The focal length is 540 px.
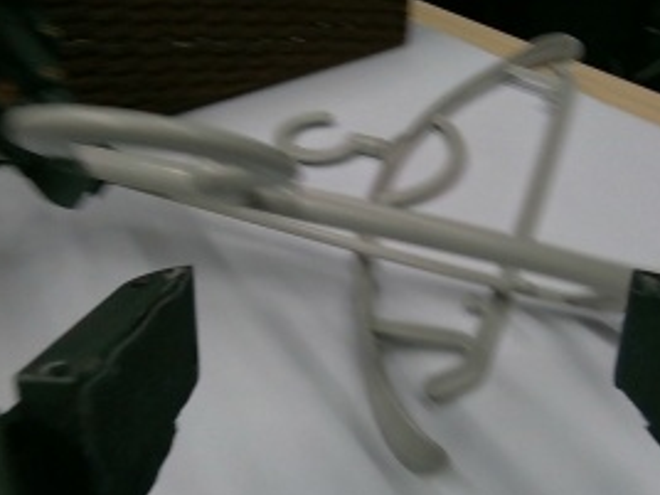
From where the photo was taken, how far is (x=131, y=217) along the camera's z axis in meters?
0.338

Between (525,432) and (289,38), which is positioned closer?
(525,432)

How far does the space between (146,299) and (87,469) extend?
26 mm

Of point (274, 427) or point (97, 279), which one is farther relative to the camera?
point (97, 279)

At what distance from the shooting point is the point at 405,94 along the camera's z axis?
0.441m

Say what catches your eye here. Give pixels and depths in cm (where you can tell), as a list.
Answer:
- basket (215, 18): 40.0 cm
- grey hanger (424, 235)

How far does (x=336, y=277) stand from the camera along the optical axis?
0.954 feet

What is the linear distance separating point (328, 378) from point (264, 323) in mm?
46

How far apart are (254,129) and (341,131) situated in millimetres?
66

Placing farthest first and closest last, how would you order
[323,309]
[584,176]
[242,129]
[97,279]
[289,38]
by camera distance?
[289,38] → [242,129] → [584,176] → [97,279] → [323,309]

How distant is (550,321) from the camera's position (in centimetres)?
26.0

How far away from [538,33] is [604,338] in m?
1.380

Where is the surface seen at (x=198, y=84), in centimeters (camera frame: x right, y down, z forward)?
(-10.1, -12.6, 42.0)

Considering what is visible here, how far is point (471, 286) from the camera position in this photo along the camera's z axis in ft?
0.919

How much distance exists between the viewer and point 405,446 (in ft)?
0.680

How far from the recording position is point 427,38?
52.9 centimetres

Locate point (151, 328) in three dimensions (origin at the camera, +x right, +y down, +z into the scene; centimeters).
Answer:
(-2.5, 1.2, 7.8)

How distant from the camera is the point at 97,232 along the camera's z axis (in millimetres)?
330
